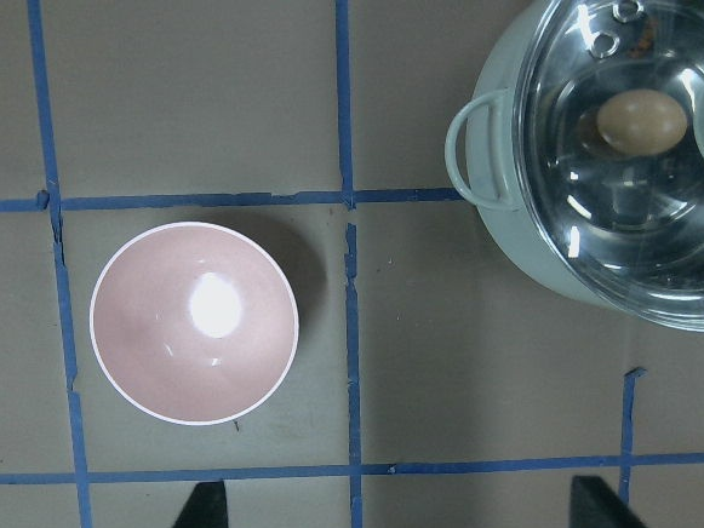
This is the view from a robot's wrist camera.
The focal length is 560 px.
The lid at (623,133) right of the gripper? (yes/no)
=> Yes
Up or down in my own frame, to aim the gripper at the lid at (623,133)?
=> Up
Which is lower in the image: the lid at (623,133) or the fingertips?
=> The fingertips
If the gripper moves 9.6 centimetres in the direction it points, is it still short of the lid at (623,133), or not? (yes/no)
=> Yes
